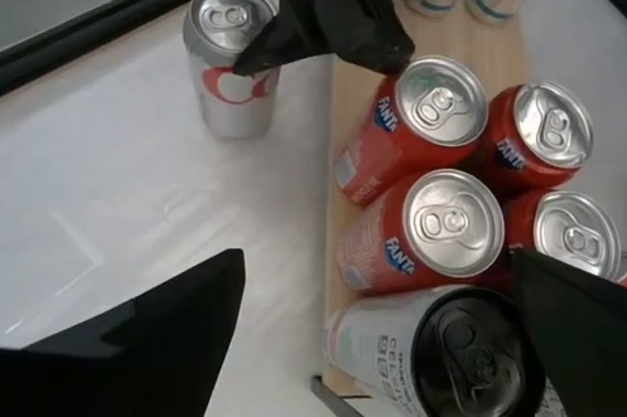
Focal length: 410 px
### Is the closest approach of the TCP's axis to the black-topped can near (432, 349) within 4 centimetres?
no

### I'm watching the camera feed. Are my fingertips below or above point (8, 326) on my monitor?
above

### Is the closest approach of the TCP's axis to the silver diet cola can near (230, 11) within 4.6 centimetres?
no

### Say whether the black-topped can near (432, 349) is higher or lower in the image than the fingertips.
lower

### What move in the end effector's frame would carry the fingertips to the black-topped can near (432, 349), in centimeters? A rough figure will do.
right by 2, then down by 5, then forward by 2

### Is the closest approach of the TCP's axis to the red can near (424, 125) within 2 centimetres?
no

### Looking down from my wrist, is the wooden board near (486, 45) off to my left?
no

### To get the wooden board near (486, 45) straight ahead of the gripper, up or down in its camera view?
up

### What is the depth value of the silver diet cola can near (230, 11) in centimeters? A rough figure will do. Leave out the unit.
25

